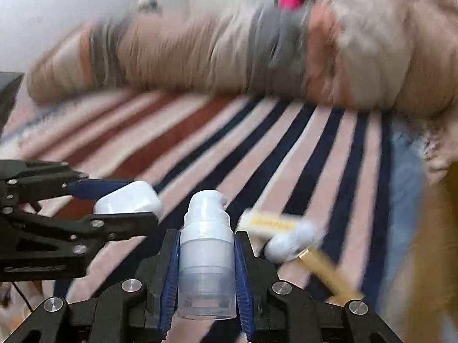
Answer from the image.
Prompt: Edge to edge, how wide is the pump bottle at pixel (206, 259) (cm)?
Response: about 2.5 cm

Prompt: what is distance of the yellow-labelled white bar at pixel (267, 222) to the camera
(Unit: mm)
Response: about 314 mm

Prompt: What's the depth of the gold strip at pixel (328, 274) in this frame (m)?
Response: about 0.240 m

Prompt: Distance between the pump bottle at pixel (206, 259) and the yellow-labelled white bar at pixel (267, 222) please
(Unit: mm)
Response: about 226 mm

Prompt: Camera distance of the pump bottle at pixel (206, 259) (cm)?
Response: about 10.5 cm

